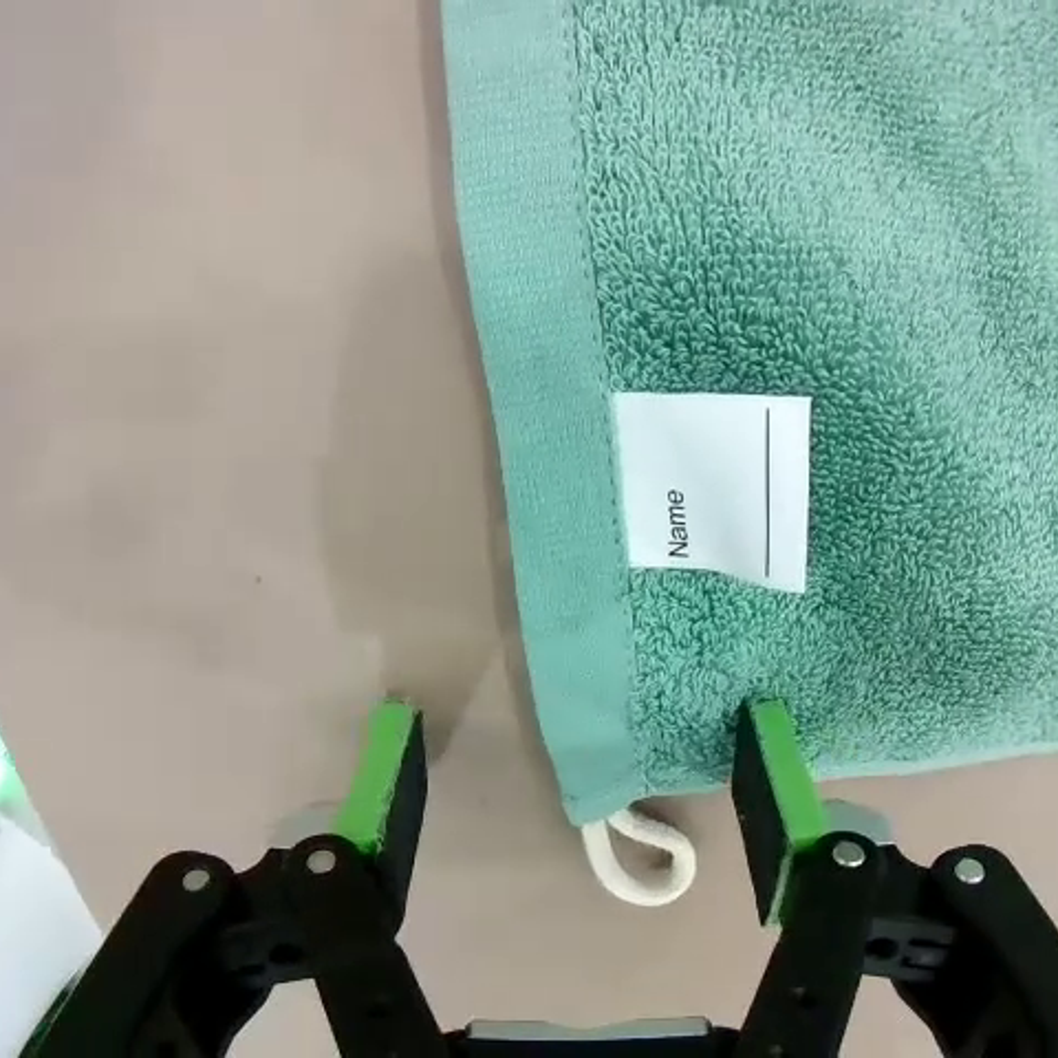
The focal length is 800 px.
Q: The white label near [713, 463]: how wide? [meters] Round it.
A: ~0.03 m
